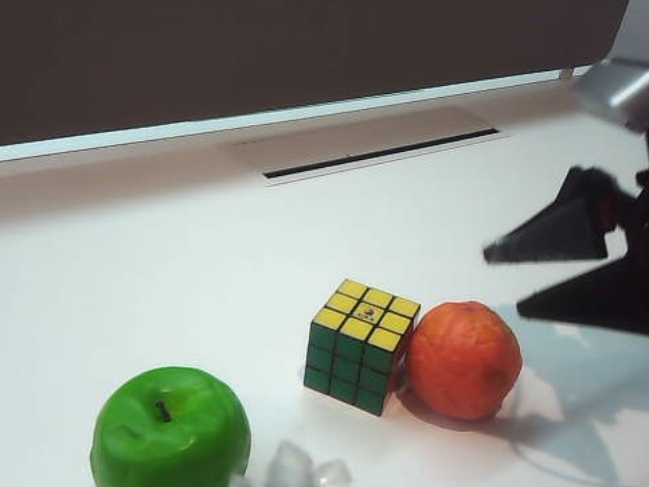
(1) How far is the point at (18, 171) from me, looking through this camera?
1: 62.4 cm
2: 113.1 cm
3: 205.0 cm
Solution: 1
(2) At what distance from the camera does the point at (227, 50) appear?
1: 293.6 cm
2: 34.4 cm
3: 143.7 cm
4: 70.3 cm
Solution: 4
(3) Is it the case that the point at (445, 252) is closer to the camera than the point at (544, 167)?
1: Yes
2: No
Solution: 1
